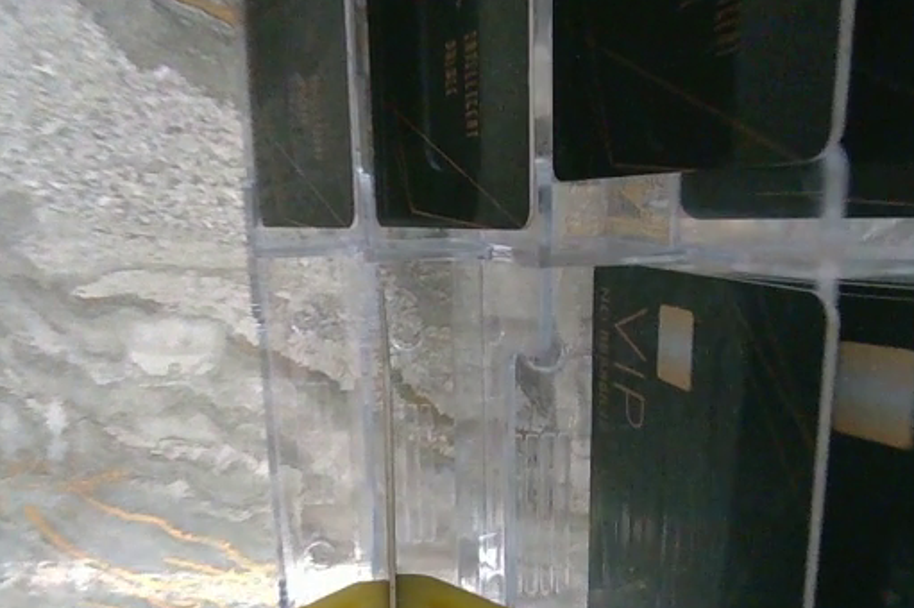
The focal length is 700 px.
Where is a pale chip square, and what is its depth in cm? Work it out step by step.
Position in the image: (673, 351)
Edges: (673, 384), (677, 306)
Span in the image = √((677 − 673)² + (384 − 306)²) = 78 px
True span ≈ 1.1 cm
Depth = focal length × true span ÷ span in the image = 700 × 1.1 ÷ 78 = 9.9 cm
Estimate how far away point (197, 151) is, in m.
0.16
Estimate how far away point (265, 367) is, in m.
0.17
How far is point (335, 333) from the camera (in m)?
0.17
